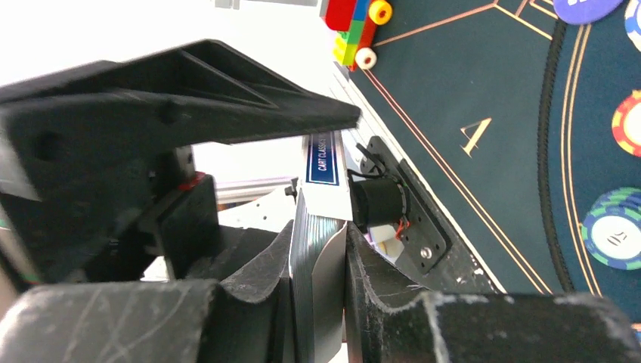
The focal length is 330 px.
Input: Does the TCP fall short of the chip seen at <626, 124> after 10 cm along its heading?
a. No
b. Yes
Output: a. No
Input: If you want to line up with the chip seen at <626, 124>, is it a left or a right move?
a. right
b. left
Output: a. right
